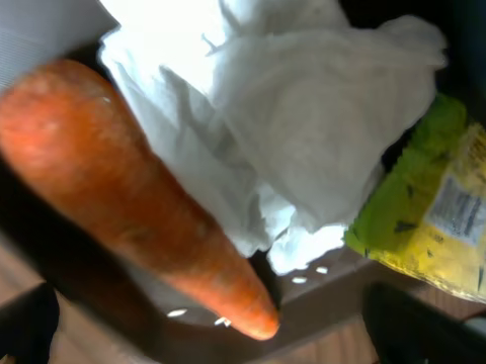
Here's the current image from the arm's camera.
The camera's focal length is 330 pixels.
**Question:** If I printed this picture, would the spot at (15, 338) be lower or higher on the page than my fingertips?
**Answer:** The spot at (15, 338) is lower in the picture.

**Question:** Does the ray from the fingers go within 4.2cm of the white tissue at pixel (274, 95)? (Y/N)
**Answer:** N

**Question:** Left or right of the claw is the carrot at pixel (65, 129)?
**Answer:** Looks like left.

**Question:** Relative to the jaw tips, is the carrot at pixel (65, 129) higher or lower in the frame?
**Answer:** In the frame, the carrot at pixel (65, 129) appears higher than the jaw tips.

